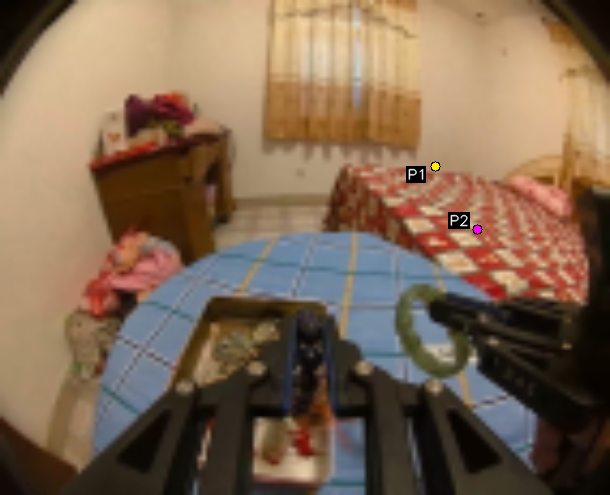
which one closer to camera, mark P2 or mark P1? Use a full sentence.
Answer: For mark P2 versus mark P1, closer to the camera is mark P2.
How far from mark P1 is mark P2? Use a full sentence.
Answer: The straight-line distance between mark P2 and mark P1 is 2006 millimeters.
